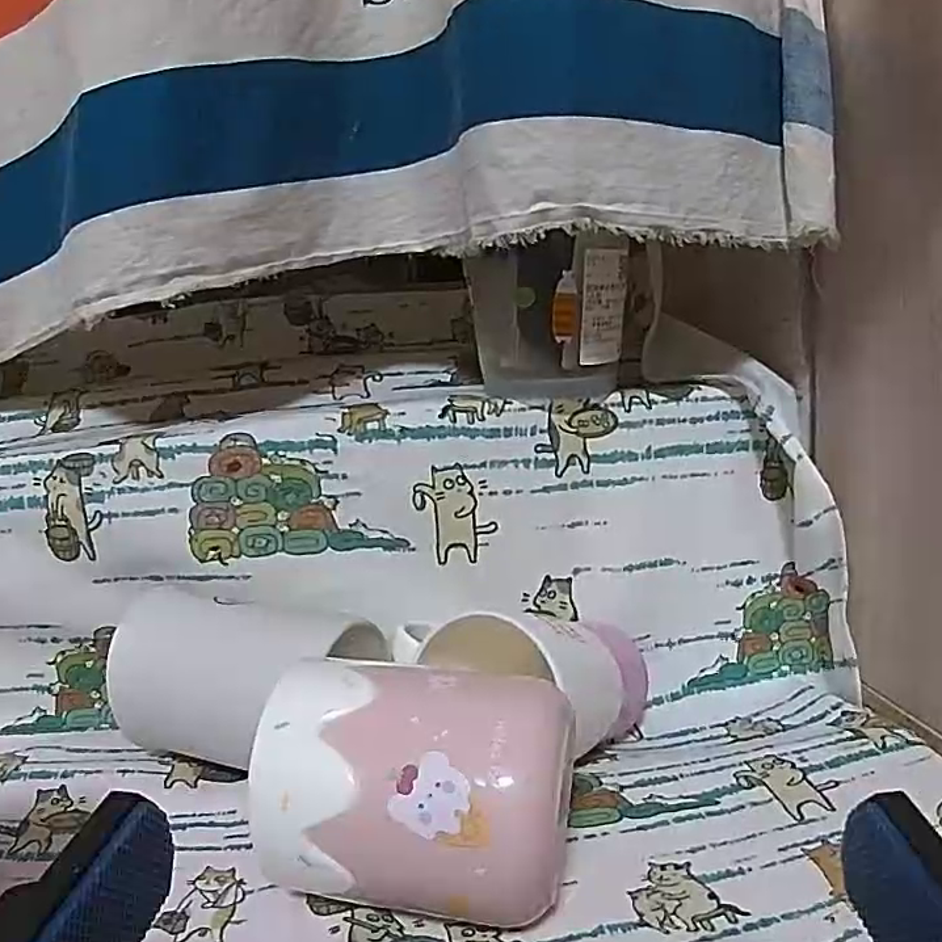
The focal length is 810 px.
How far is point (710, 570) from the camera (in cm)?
45.0
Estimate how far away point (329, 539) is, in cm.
40.0
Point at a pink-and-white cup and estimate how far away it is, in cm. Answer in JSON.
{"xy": [404, 789], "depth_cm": 22.3}
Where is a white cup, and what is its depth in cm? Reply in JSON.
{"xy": [193, 676], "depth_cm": 32.3}
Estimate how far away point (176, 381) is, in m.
0.485
